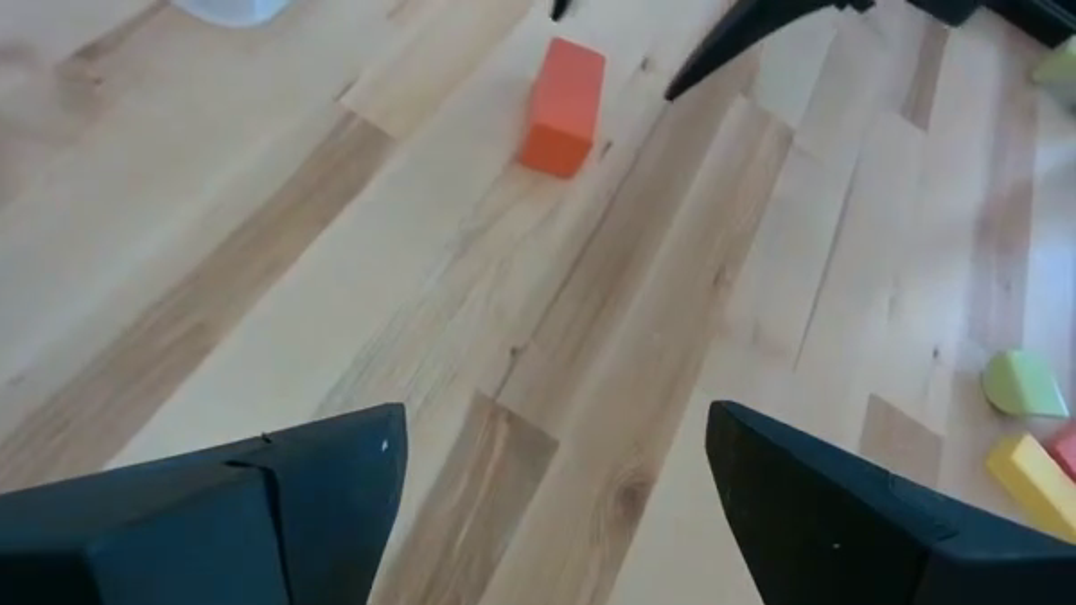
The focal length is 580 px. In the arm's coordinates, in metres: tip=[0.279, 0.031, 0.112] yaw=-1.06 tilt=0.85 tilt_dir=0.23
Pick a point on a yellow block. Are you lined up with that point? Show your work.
Yellow block: pixel (1023, 465)
Going straight down, the gripper lands at: (436, 520)
Offset right in the image: about 0.289 m
Offset up in the image: about 0.035 m
Image right, in the arm's axes = (cos(yaw), sin(yaw)) = (cos(-1.06), sin(-1.06)) = (0.489, -0.872)
Image up, in the arm's axes = (-sin(yaw), cos(yaw)) = (0.872, 0.489)
Move = offset right * image right + offset up * image up = 0.289 * (0.489, -0.872) + 0.035 * (0.872, 0.489) = (0.172, -0.235) m
New position = tip + move = (0.279, 0.031) + (0.172, -0.235) = (0.451, -0.204) m
Distance to move = sqrt(0.172^2 + (-0.235)^2) = 0.291 m
Lined up (within 0.02 m)? 0.291 >= 0.02, so no
